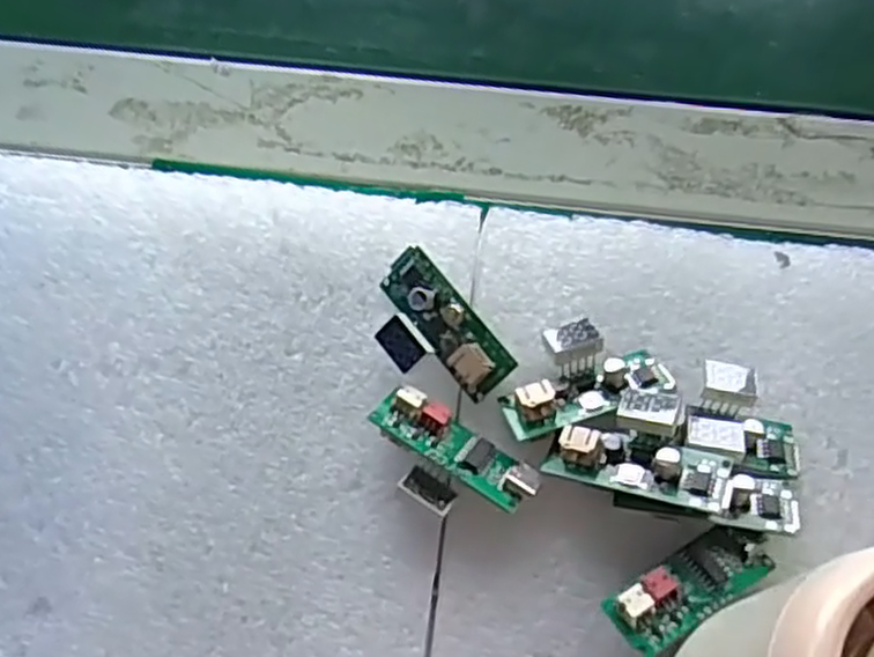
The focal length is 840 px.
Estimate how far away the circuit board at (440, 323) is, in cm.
19.8
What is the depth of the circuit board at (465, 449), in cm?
18.8
